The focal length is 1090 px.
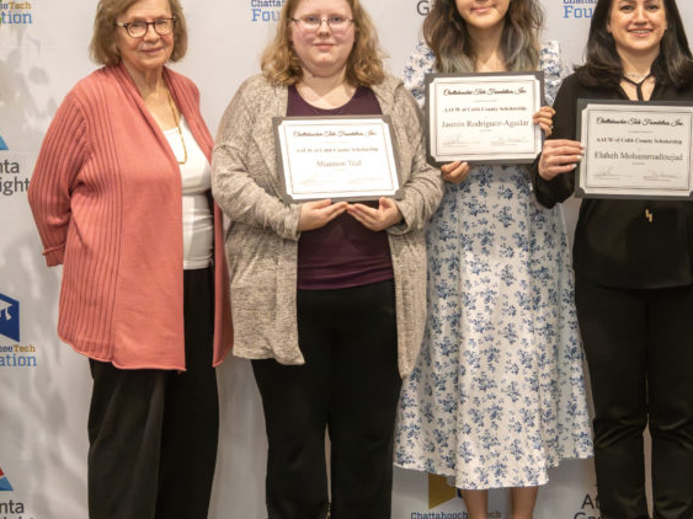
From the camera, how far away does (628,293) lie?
115 inches

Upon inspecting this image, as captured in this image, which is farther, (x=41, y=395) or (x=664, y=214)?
(x=41, y=395)

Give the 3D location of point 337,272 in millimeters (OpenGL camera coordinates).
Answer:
(-21, -34, -2893)

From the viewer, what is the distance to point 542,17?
3.09 metres

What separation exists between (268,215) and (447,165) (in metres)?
0.52

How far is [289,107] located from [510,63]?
618 mm

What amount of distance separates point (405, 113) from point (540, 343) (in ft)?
2.48

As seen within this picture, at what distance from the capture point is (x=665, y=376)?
296 cm

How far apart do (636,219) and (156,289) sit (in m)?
1.30

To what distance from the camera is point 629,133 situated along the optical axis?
281 centimetres

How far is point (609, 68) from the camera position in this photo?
290 centimetres

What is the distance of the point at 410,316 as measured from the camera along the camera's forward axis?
9.64ft

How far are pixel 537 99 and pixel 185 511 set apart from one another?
155cm

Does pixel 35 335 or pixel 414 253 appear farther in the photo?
pixel 35 335

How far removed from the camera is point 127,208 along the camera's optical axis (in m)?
2.92

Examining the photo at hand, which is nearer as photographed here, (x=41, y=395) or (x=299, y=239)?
(x=299, y=239)

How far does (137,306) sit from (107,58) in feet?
2.23

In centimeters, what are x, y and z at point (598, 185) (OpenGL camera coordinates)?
(67, 20, -283)

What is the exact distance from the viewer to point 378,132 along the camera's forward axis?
2903 millimetres

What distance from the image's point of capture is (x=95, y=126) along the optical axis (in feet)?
9.69

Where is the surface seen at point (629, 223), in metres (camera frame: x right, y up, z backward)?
(0.76, 0.10, -2.89)
